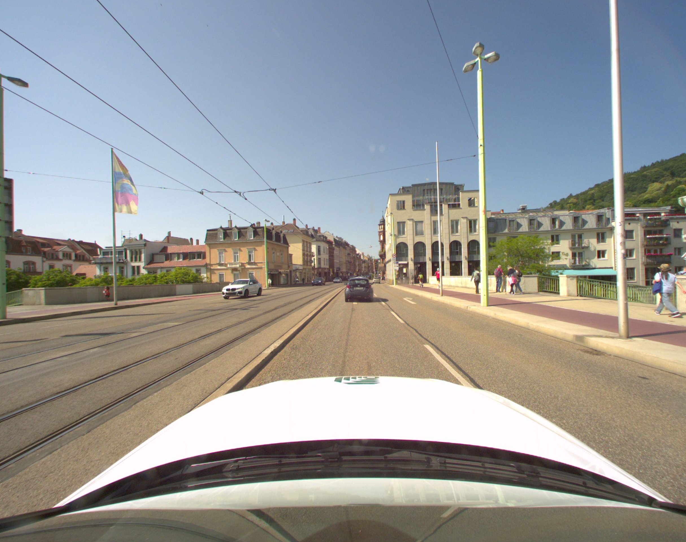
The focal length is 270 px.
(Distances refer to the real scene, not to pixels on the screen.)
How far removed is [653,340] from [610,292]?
1536 cm

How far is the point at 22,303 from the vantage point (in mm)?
18521

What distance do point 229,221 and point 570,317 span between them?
189 ft

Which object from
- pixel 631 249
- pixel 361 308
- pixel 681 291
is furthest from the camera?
pixel 631 249

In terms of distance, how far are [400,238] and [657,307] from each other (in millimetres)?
36987

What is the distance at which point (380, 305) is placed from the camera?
14.4 m

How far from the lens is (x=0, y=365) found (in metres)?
5.27

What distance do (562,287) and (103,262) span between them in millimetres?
66886

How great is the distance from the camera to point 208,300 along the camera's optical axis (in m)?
22.6

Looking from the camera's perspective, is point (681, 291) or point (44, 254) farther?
point (44, 254)

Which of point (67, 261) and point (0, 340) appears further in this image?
point (67, 261)

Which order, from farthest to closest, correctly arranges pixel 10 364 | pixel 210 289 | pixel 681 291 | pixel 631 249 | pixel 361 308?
pixel 631 249 > pixel 210 289 > pixel 361 308 > pixel 681 291 > pixel 10 364

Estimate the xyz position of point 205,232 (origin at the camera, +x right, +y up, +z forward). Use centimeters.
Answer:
(-2445, 678, 4994)

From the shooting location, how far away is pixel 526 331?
7.15 meters

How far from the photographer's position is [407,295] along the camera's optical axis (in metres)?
21.1

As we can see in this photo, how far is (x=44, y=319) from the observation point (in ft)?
44.1

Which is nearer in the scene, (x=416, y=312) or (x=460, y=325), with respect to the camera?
(x=460, y=325)

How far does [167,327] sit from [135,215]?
14.0 meters

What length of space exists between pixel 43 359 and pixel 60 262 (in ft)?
308

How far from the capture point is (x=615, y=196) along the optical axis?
5.46 meters

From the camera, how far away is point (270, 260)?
49.5m

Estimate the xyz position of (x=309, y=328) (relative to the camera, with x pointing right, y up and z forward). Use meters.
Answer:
(-0.97, -1.68, 8.12)

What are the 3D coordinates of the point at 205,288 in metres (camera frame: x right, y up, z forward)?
(-16.70, -2.08, 33.96)
